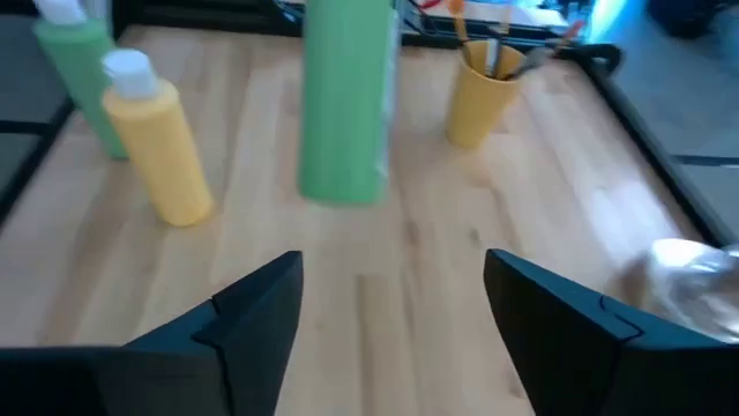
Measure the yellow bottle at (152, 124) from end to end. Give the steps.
True size ~ 16.0 cm
Opposite edges: (115, 49), (200, 219)
Apparent size = sqrt((200 - 115)**2 + (219 - 49)**2) = 190 px
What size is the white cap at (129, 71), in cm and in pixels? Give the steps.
True size ~ 3.6 cm
Opposite edges: (119, 49), (142, 99)
Apparent size = sqrt((142 - 119)**2 + (99 - 49)**2) = 55 px
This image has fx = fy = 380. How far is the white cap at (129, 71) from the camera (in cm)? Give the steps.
Distance = focal length * true size / apparent size = 380 * 3.6 / 55 = 24.9 cm
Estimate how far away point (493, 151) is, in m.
0.479
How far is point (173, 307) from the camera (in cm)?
31.1
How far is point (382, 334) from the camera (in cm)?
32.0
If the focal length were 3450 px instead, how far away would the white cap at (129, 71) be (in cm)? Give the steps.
Distance = focal length * true size / apparent size = 3450 * 3.6 / 55 = 225.8 cm
